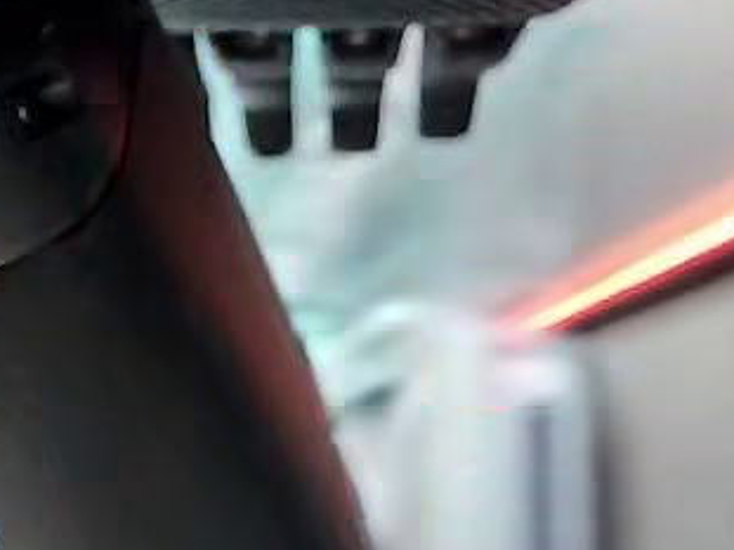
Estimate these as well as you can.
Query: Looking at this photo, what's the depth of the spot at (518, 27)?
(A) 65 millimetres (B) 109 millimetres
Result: B
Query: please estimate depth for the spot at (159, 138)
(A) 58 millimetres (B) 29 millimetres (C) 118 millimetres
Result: A
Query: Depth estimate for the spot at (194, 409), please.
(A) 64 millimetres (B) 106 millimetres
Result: A
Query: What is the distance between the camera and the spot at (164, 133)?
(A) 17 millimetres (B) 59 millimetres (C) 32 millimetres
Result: B
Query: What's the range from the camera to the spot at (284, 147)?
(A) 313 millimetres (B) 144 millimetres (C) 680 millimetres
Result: B
